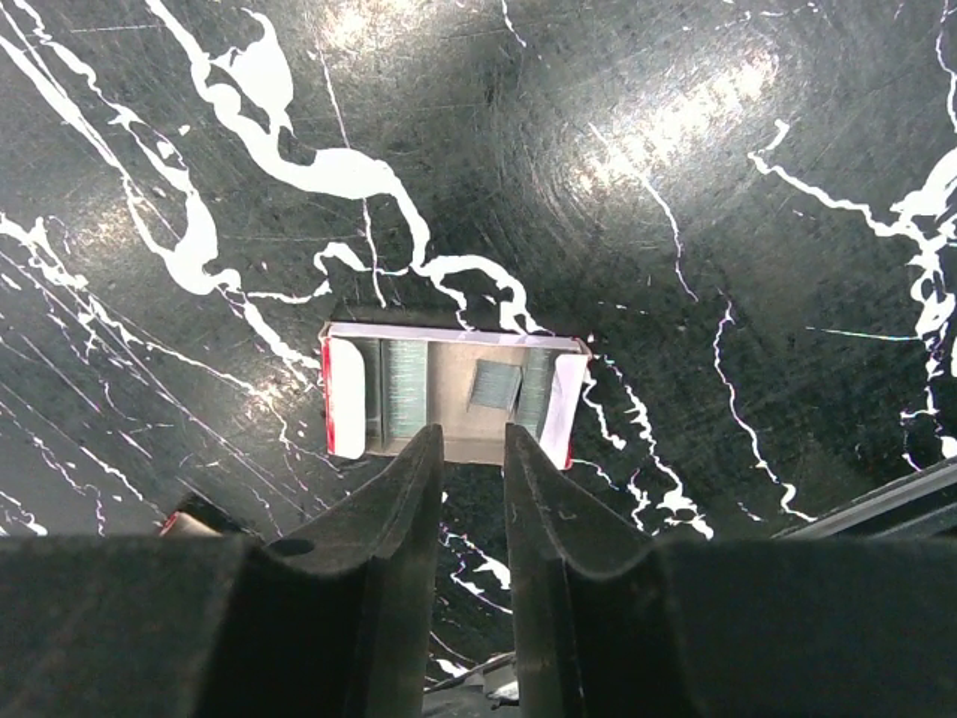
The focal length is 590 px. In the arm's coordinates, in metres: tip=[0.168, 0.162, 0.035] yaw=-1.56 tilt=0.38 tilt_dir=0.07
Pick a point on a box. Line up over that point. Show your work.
Box: pixel (397, 380)
Where the gripper would land: (475, 398)
Error right in the image ~ -0.023 m
Error up in the image ~ 0.005 m
Image right, in the arm's axes = (cos(yaw), sin(yaw)) = (cos(-1.56), sin(-1.56)) = (0.011, -1.000)
Image up, in the arm's axes = (-sin(yaw), cos(yaw)) = (1.000, 0.011)
Move = error right * image right + error up * image up = -0.023 * (0.011, -1.000) + 0.005 * (1.000, 0.011) = (0.005, 0.023) m
New position = tip + move = (0.168, 0.162) + (0.005, 0.023) = (0.173, 0.185) m
Distance to move = sqrt(0.005**2 + 0.023**2) = 0.024 m
Already lined up (within 0.02 m)? 0.024 >= 0.02, so no
